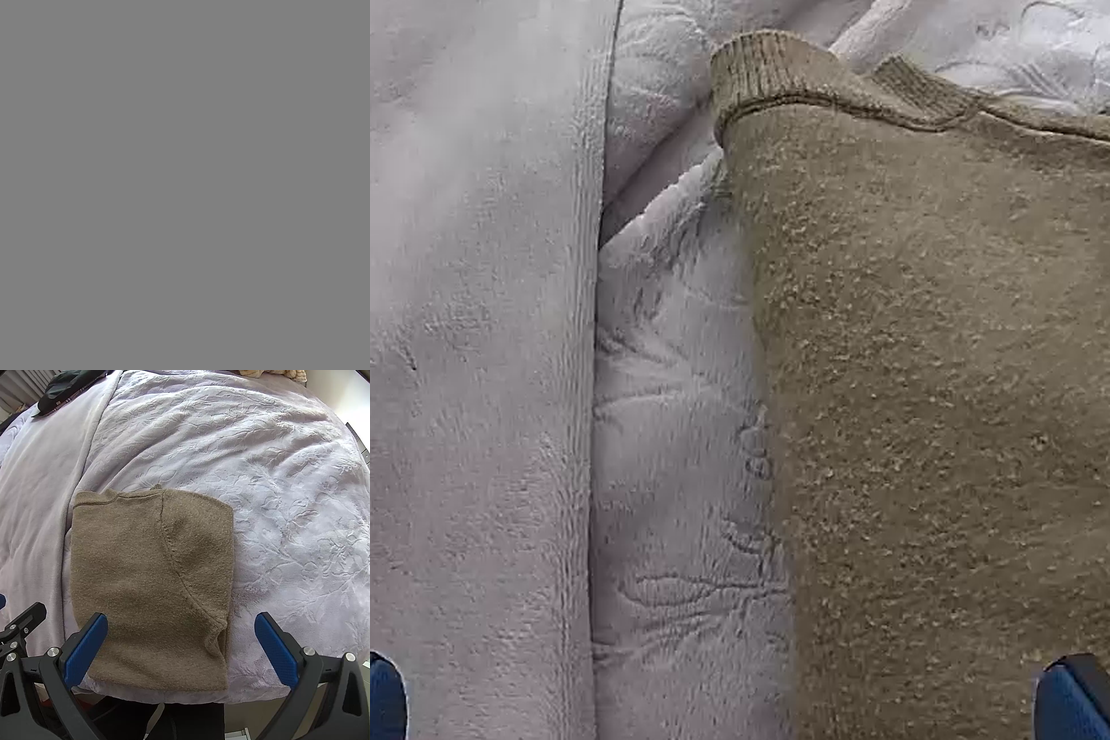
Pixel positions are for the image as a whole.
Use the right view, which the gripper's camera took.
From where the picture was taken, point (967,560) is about 18 centimetres away.
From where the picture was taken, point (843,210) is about 20 centimetres away.
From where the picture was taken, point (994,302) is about 20 centimetres away.
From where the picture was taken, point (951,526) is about 18 centimetres away.
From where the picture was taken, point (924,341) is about 19 centimetres away.
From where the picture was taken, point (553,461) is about 21 centimetres away.
